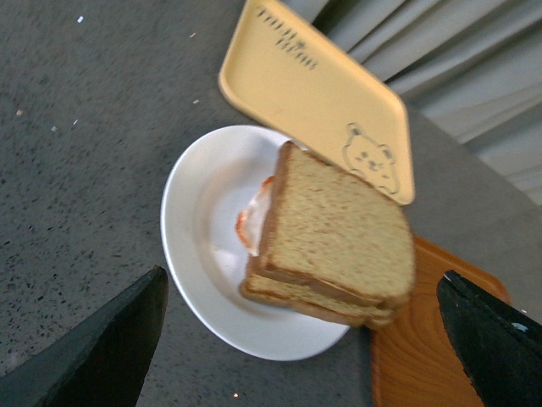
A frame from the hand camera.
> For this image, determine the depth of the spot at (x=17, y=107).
roughly 9.1 inches
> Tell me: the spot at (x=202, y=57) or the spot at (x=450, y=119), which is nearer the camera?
the spot at (x=202, y=57)
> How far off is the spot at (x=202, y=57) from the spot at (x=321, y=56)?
roughly 8.5 inches
